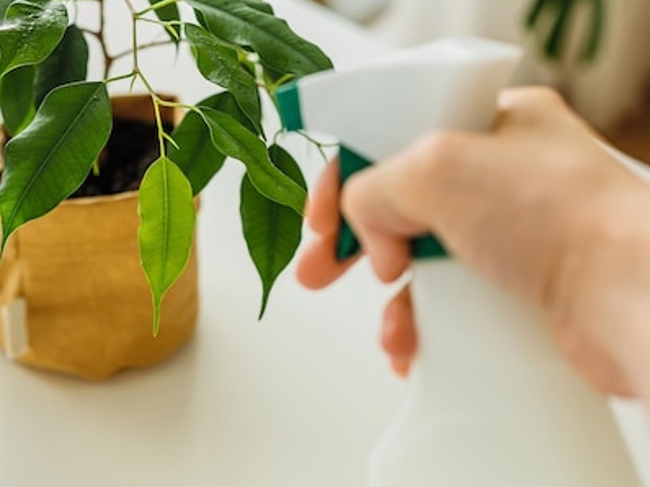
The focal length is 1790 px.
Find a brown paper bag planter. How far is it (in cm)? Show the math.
Pixel: (82, 280)
Opposite edges: (0, 129), (118, 368)
Apparent size = sqrt((118 - 0)^2 + (368 - 129)^2) = 267 px
Actual size ≈ 12.2 cm
Distance = focal length * actual size / apparent size = 1790 * 12.2 / 267 = 81.8 cm
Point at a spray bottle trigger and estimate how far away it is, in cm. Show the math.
Pixel: (343, 226)
Opposite edges: (345, 259), (350, 149)
Apparent size = sqrt((350 - 345)^2 + (259 - 149)^2) = 110 px
Actual size ≈ 4.9 cm
Distance = focal length * actual size / apparent size = 1790 * 4.9 / 110 = 79.7 cm
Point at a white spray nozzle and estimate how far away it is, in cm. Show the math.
Pixel: (404, 95)
Opposite edges: (284, 120), (513, 69)
Apparent size = sqrt((513 - 284)^2 + (120 - 69)^2) = 235 px
Actual size ≈ 9.9 cm
Distance = focal length * actual size / apparent size = 1790 * 9.9 / 235 = 75.4 cm
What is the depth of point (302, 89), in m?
0.754
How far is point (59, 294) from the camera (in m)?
0.817
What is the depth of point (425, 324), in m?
0.781
